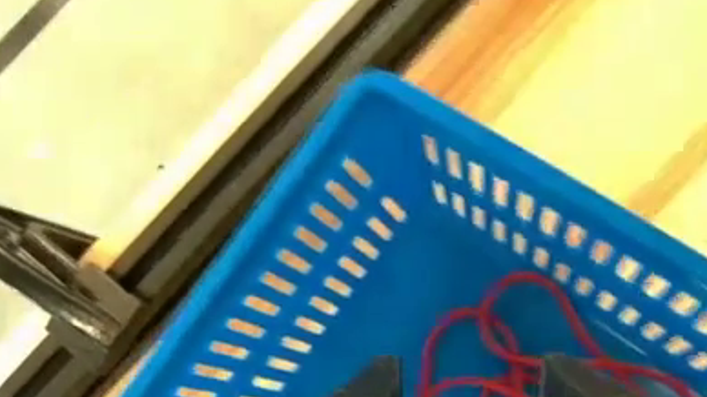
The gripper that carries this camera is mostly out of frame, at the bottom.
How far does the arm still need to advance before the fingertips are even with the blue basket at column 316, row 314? 6.2 centimeters.
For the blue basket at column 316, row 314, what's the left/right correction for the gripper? Left by 4.2 centimeters.
